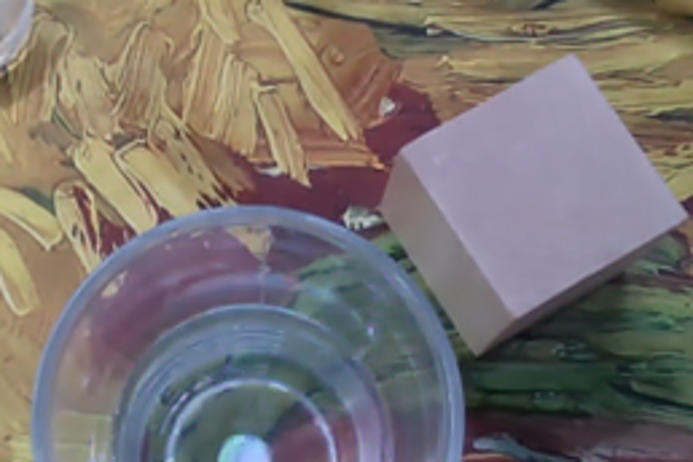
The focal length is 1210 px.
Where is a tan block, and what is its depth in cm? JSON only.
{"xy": [530, 200], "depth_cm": 34.0}
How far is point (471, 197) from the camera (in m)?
0.34
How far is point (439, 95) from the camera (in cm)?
41.0
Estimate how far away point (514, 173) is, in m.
0.34
